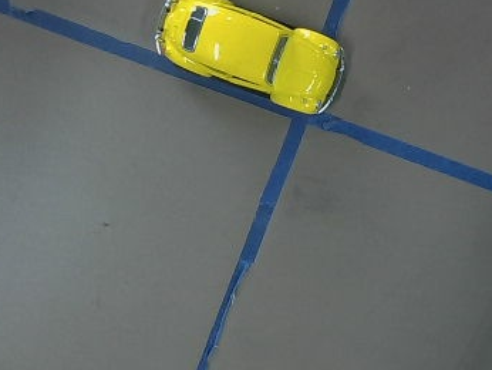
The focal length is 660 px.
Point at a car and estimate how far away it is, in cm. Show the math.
Location: (211, 37)
Edge pixels: (160, 18), (339, 83)
Size in pixels = √((339 - 160)² + (83 - 18)²) = 190 px
Physical size ≈ 11.4 cm
Distance from the camera = focal length × physical size / size in pixels = 660 × 11.4 / 190 = 39.6 cm
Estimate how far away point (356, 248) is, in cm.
43.3
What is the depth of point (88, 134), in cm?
41.6
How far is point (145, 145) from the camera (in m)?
0.419
